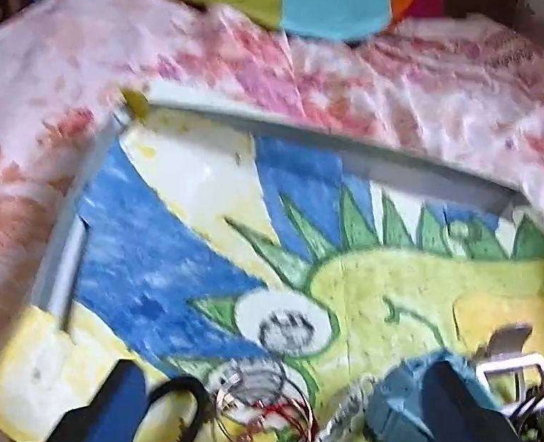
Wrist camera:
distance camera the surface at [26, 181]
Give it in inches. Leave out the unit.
10.2
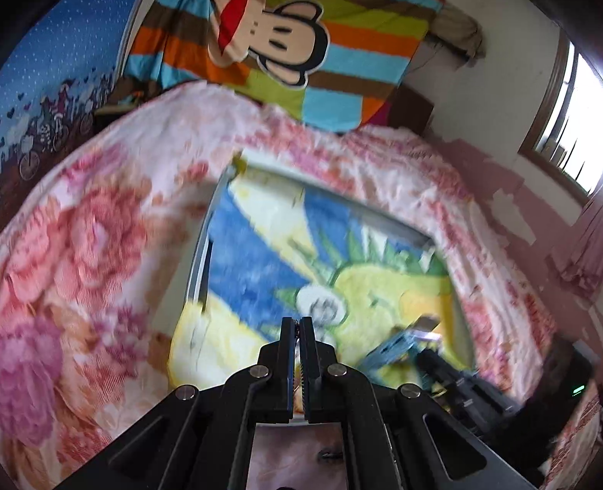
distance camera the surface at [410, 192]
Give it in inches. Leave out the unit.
28.4
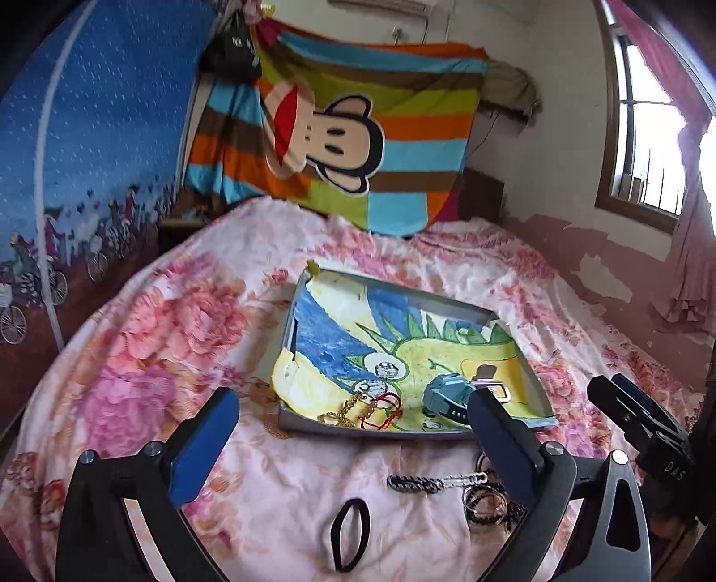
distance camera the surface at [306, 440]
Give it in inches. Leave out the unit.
9.0
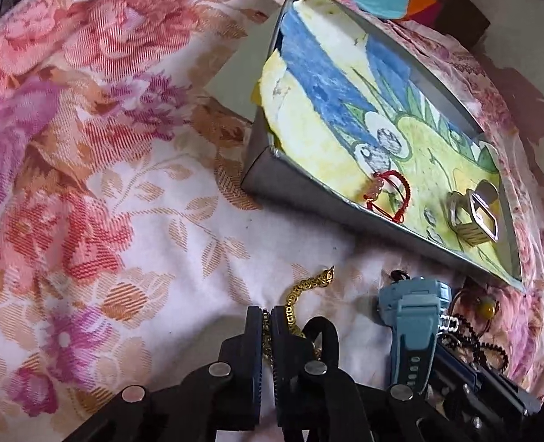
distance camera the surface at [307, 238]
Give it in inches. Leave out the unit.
5.8
